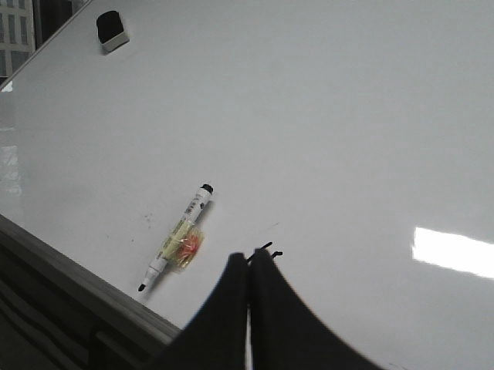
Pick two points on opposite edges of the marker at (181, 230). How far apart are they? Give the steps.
True span ~ 13.1 cm
Edges: (141, 291), (210, 186)
Span in the image = sqrt((210 - 141)**2 + (291 - 186)**2) = 126 px
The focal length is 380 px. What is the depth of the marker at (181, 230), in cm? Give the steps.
Distance from the camera = focal length * true span / span in the image = 380 * 13.1 / 126 = 39.5 cm
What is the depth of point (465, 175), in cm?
34.7
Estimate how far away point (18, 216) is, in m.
0.557
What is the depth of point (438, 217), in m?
0.334
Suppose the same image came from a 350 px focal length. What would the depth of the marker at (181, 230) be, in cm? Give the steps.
Distance from the camera = focal length * true span / span in the image = 350 * 13.1 / 126 = 36.4 cm
